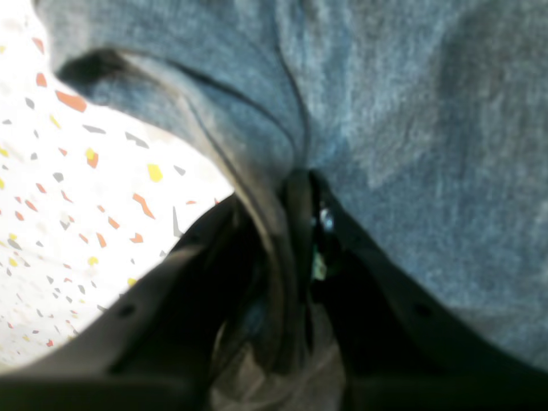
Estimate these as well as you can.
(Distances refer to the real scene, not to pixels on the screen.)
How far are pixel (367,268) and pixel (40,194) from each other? 23.1 cm
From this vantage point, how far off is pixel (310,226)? 9.4 cm
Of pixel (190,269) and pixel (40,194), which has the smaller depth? pixel (190,269)
